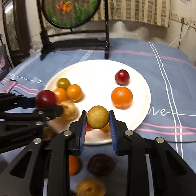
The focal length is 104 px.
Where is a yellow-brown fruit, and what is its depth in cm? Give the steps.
Location: (98, 119)
Opposite edges: (97, 105), (97, 129)
Apparent size = 129 − 105 = 24 px
True size ≈ 2.5 cm
Distance = focal length × true size ÷ apparent size = 104 × 2.5 ÷ 24 = 10.8 cm
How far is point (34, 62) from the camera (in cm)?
44.3
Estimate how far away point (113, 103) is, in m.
0.209
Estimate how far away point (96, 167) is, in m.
0.123
